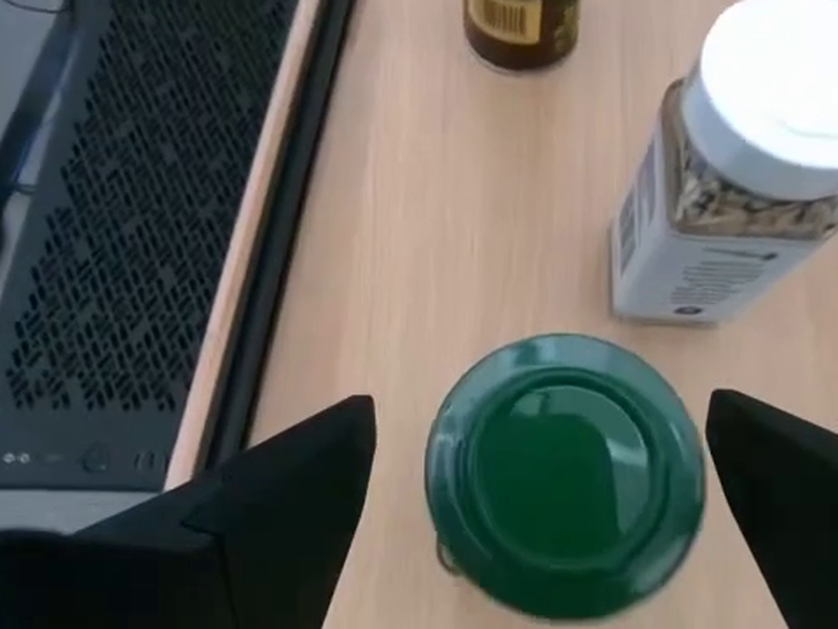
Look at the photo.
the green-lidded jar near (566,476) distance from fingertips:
2.2 cm
